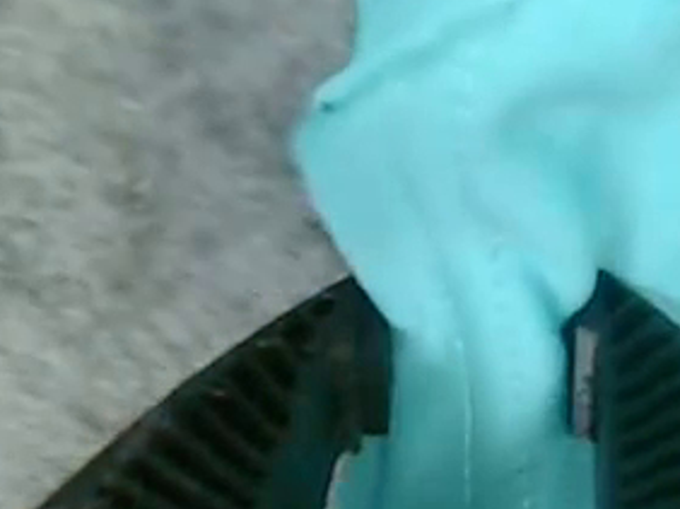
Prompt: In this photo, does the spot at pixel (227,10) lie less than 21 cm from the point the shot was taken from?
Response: yep

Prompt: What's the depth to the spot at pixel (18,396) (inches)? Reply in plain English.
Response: From where the picture was taken, the spot at pixel (18,396) is about 5.4 in away.

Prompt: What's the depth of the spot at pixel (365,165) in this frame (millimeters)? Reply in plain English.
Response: The spot at pixel (365,165) sits 111 mm from the camera.

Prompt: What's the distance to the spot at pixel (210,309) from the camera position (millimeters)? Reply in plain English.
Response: The estimated depth of the spot at pixel (210,309) from the camera is 125 mm.

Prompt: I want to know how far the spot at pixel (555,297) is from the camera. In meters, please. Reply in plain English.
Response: The distance between the lens and the spot at pixel (555,297) is 0.116 m.

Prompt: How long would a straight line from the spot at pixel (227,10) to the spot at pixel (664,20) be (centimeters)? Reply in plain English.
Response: The estimated distance from the spot at pixel (664,20) to the spot at pixel (227,10) is 4.1 cm.

